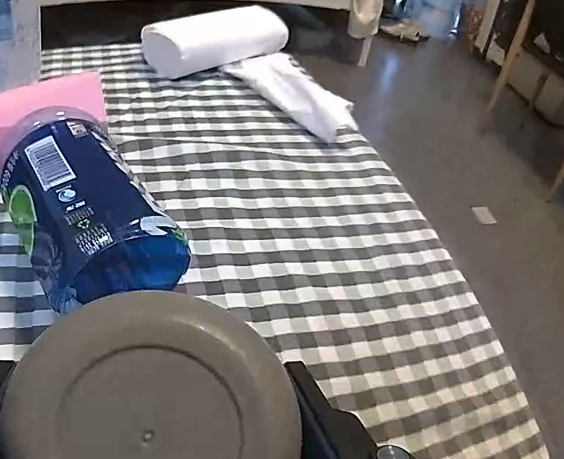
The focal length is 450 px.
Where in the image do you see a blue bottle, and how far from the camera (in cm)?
(88,208), 17.4 cm

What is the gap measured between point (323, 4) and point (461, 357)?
1643 mm

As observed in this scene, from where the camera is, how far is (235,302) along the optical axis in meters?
0.239

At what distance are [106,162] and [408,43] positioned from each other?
253.7cm

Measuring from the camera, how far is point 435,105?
5.881 ft

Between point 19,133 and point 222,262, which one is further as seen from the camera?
point 222,262

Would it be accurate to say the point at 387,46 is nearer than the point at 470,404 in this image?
No

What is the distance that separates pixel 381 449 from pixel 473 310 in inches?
8.93

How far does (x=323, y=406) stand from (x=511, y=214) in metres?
1.485

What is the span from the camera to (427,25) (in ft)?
8.561

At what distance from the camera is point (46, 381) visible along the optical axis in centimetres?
7.9

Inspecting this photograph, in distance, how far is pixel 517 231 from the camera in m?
1.307

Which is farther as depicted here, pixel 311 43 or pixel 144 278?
pixel 311 43

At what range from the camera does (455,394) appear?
9.08 inches

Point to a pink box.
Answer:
[26, 110]

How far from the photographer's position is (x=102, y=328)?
0.090 m

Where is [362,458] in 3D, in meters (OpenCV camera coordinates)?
(0.018, 0.043, 0.079)

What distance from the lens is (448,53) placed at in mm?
2477

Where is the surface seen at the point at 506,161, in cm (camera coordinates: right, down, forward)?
(92.3, -27.3, 162.9)
